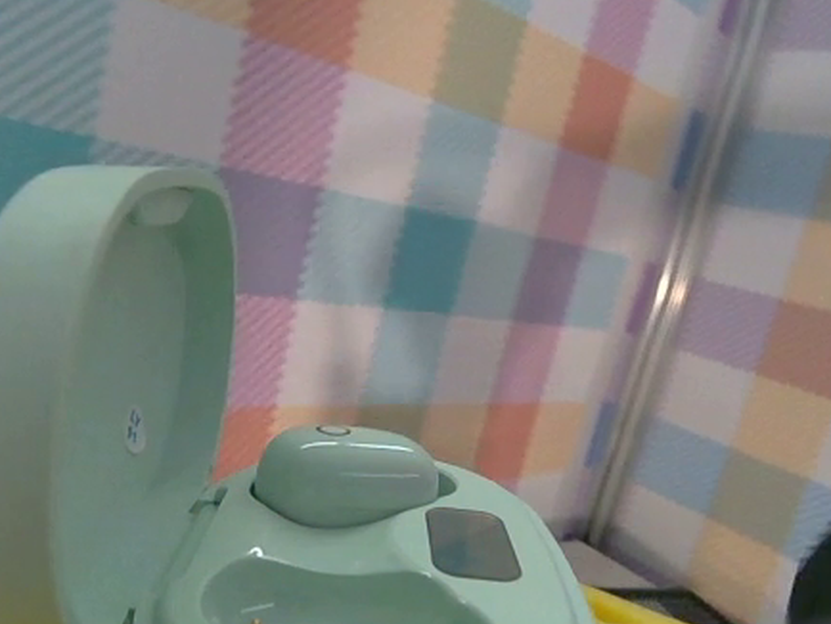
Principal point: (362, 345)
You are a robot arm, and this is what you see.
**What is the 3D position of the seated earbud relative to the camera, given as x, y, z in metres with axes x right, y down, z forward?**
(-0.004, 0.014, 0.081)

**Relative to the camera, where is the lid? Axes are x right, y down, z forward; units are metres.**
(-0.022, 0.007, 0.047)

